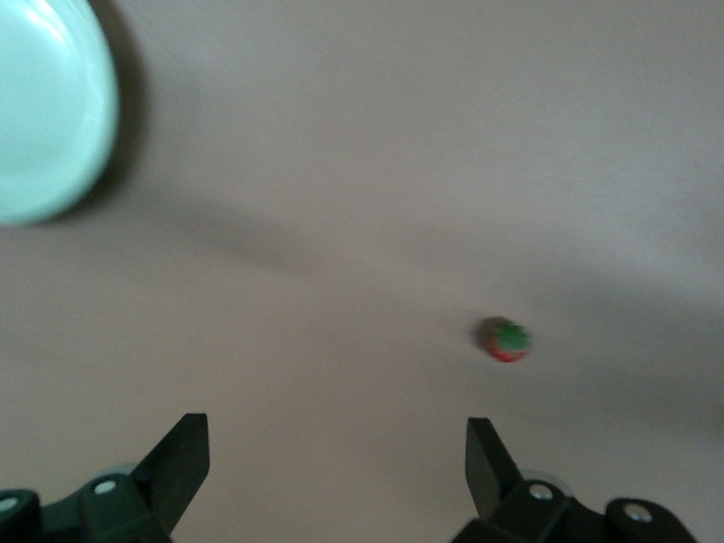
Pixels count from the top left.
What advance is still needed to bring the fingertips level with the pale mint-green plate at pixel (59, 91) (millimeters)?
Around 156 millimeters forward.
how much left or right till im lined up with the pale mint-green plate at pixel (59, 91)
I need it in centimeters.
20.4 centimeters to the left, roughly.
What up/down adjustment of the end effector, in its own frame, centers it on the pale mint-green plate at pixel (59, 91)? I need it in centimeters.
It's 17.9 centimeters up.
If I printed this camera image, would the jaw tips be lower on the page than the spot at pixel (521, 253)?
Yes.
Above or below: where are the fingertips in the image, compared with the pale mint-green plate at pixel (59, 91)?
In the image, the fingertips are below the pale mint-green plate at pixel (59, 91).
